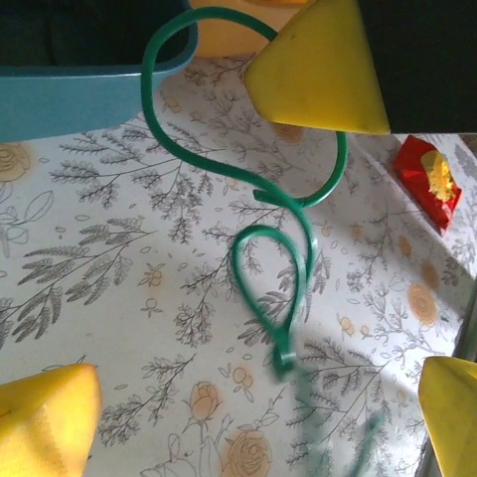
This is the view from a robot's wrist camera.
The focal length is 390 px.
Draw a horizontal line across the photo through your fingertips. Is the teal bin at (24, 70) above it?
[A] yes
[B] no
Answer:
[A] yes
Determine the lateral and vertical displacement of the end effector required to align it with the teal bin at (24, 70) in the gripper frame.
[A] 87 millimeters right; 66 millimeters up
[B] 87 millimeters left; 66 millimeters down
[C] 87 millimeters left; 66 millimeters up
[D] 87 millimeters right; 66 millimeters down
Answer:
[C] 87 millimeters left; 66 millimeters up
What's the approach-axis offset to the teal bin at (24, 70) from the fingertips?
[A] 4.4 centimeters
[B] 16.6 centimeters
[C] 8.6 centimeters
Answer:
[C] 8.6 centimeters
